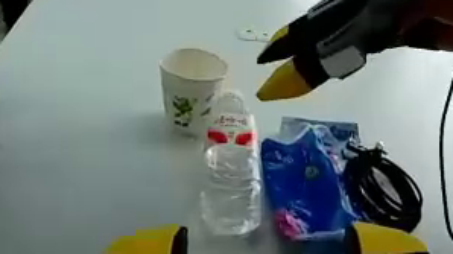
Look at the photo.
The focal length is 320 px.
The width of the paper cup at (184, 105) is 2.3 inches.
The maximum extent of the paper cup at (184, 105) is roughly 3.5 inches.
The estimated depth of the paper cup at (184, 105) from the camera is 12.9 inches.
